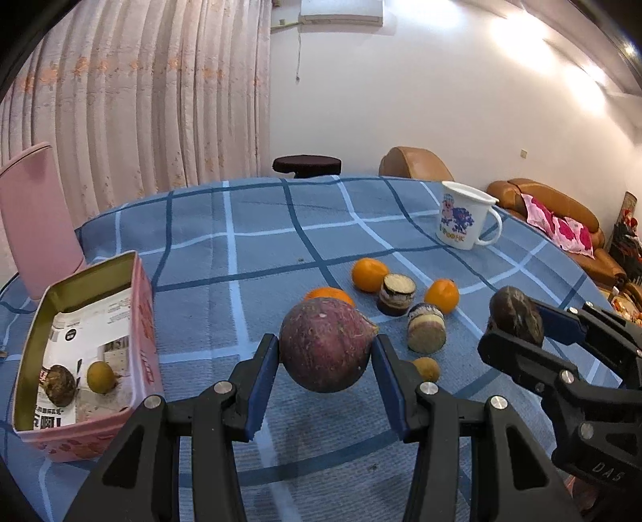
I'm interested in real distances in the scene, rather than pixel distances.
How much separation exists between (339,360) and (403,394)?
3.7cm

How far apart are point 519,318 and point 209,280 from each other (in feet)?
0.927

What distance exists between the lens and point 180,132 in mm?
1085

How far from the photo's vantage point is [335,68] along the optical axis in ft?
5.969

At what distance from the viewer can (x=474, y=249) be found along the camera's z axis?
0.371m

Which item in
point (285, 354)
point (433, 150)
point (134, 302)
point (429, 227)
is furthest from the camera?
point (433, 150)

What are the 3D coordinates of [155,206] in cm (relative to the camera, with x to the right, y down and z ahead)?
(-28.6, -12.0, 33.8)

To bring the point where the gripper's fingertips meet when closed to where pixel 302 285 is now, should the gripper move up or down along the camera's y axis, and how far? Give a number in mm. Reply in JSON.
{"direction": "up", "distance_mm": 26}

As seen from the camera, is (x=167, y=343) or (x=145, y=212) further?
(x=145, y=212)

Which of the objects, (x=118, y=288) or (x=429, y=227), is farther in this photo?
(x=429, y=227)

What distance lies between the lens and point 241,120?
5.714ft

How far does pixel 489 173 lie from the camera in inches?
83.67

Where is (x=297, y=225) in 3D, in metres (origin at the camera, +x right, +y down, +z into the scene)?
(-0.042, -0.081, 0.384)

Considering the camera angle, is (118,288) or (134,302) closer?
(134,302)

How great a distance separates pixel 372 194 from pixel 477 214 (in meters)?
0.199

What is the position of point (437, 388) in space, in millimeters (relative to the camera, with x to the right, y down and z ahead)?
(41, 39, 75)

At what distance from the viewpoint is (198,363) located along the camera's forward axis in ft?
0.563

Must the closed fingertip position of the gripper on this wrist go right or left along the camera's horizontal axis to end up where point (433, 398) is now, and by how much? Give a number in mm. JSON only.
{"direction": "right", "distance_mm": 37}

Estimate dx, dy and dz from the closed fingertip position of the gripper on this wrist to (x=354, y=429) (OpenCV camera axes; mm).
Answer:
(20, 65, 8)

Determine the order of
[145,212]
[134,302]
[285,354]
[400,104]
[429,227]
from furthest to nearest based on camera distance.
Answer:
[400,104] → [429,227] → [145,212] → [134,302] → [285,354]

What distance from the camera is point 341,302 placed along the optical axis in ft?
0.404

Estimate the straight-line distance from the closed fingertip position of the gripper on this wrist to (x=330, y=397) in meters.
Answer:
0.058

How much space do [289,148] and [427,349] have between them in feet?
8.644

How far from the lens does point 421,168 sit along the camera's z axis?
4.154 ft

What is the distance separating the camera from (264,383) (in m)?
0.087

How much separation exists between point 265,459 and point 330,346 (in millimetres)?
90

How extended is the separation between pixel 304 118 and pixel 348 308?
2.646 meters
